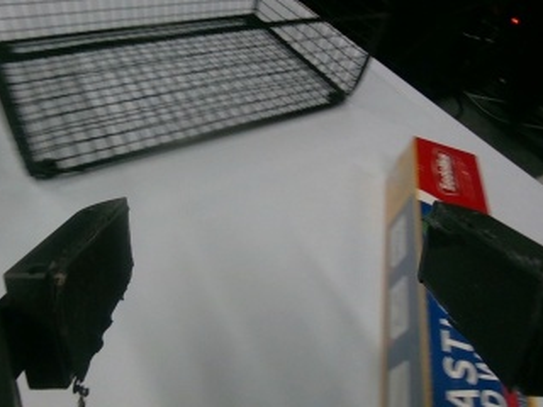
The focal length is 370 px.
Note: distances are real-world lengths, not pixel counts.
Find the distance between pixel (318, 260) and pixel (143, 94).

approx. 22.8 centimeters

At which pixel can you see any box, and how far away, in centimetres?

(404, 284), 23.7 centimeters

